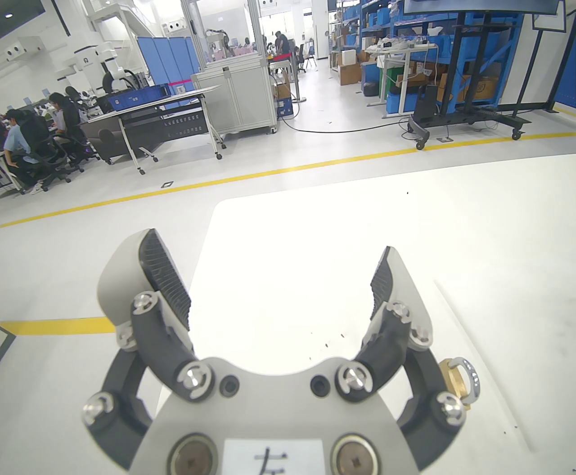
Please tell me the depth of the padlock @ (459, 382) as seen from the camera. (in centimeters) about 18.0 centimeters
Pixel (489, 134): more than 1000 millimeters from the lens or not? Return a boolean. true
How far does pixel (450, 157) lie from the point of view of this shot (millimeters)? about 1770 millimeters
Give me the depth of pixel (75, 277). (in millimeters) about 1528 millimeters
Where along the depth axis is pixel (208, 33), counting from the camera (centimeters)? about 237.9 centimeters
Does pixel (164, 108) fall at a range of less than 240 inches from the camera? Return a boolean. true
